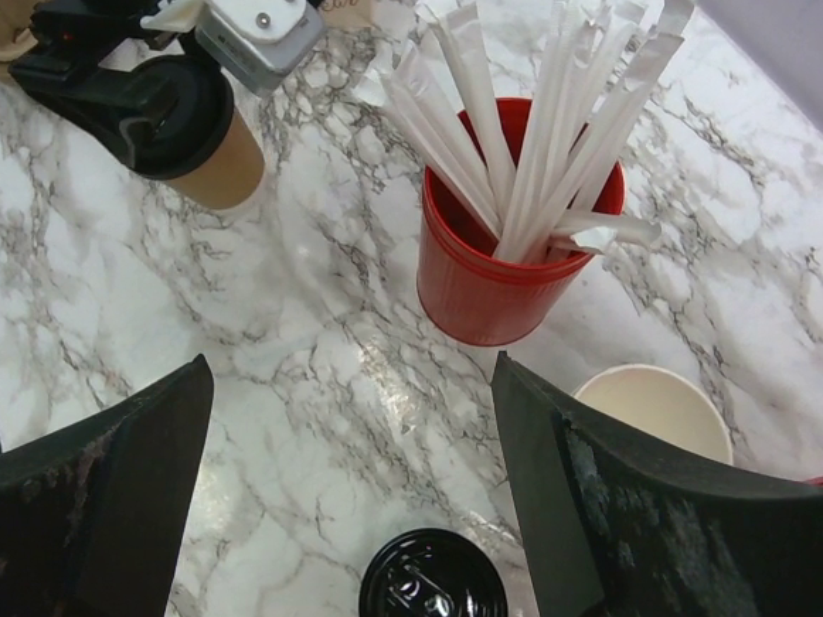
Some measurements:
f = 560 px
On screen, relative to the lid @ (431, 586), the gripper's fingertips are higher.
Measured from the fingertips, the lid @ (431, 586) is 26cm away.
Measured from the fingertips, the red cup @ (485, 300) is 20cm away.
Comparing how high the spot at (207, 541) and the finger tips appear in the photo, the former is lower.
